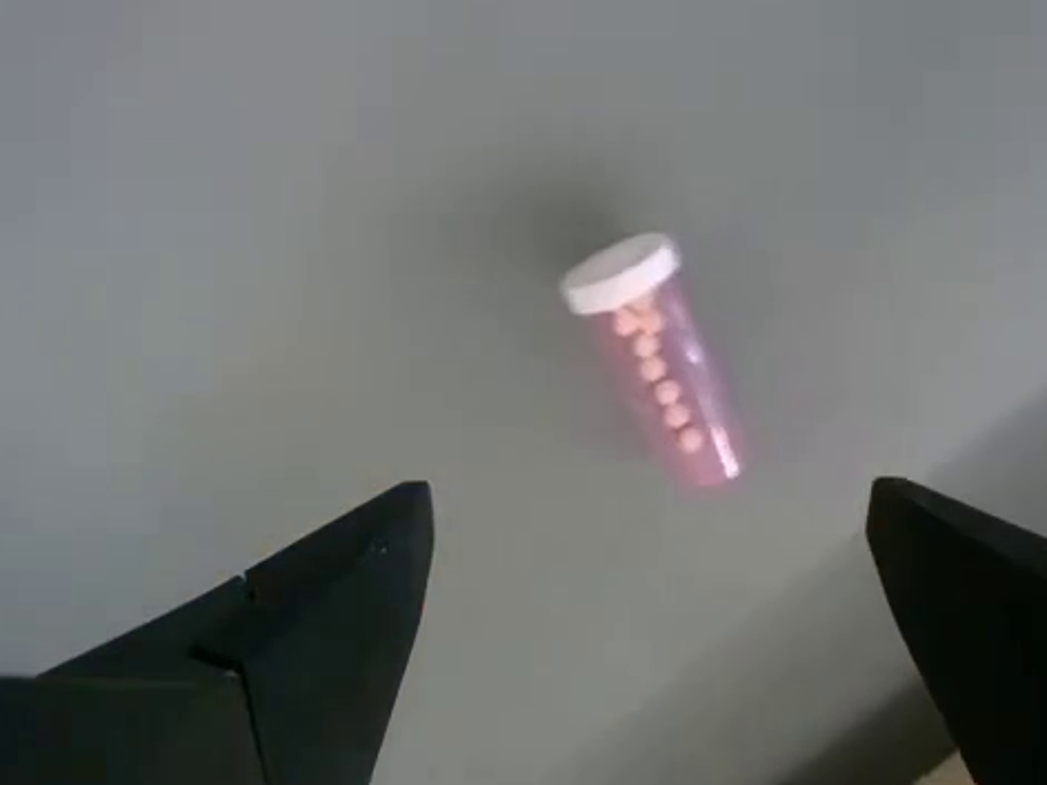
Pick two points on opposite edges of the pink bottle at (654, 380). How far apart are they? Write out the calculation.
True span ≈ 6.3 cm
Edge pixels: (611, 244), (686, 480)
Span in pixels = √((686 − 611)² + (480 − 244)²) = 248 px
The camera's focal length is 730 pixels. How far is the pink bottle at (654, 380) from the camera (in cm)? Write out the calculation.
Depth = focal length × true span ÷ span in pixels = 730 × 6.3 ÷ 248 = 18.5 cm
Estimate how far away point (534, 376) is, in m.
0.178
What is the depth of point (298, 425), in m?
0.168
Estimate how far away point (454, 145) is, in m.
0.158
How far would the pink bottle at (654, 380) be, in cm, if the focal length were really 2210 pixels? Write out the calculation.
Depth = focal length × true span ÷ span in pixels = 2210 × 6.3 ÷ 248 = 56.1 cm
